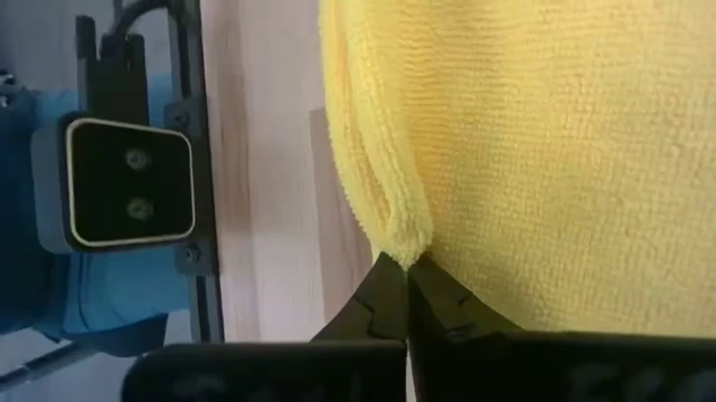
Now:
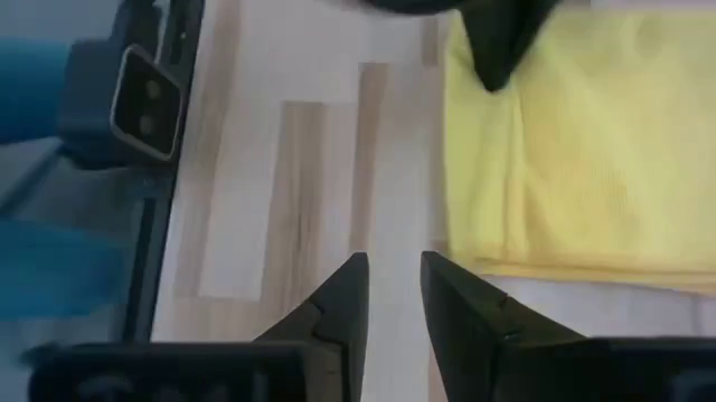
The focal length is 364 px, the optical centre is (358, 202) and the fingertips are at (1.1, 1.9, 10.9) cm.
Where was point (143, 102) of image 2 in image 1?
[134, 179]
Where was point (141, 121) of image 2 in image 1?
[129, 208]
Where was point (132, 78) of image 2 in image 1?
[107, 156]
